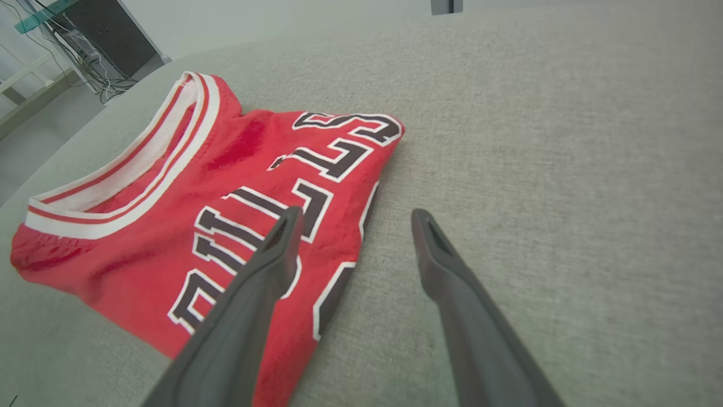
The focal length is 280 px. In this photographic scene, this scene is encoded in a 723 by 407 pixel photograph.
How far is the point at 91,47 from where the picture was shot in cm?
145.1

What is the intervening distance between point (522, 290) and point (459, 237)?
0.034 m

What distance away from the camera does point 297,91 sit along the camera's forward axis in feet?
0.855

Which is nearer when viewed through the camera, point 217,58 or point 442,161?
point 442,161

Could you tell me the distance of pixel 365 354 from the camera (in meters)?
0.119

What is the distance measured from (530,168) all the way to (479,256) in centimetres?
5.8

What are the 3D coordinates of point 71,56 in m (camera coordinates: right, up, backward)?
(-1.634, 0.816, -1.476)

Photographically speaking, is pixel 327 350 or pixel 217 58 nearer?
pixel 327 350

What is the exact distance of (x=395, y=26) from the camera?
0.306 metres

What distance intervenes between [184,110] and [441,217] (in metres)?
0.206

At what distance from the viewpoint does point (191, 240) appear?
0.147m

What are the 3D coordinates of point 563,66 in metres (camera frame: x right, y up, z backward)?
(0.141, 0.093, -0.187)

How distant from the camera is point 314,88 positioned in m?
0.256

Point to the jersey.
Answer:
(226,186)

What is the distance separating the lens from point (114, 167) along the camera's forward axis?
0.657 ft

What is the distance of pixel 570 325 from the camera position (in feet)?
0.337

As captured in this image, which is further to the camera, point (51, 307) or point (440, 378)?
point (51, 307)

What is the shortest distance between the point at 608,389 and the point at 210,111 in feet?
0.837
